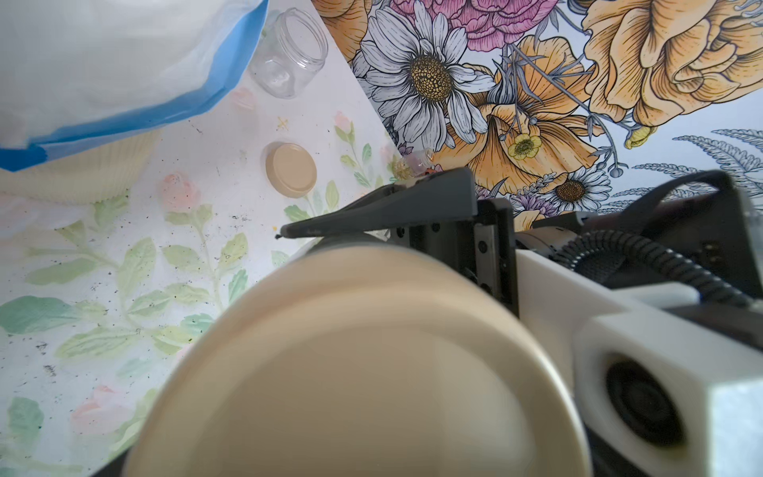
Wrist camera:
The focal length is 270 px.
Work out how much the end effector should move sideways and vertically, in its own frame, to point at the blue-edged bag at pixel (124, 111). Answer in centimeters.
It's 11.9 centimeters to the left and 7.8 centimeters up.
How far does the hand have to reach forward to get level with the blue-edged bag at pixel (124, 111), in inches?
3.0 inches forward.
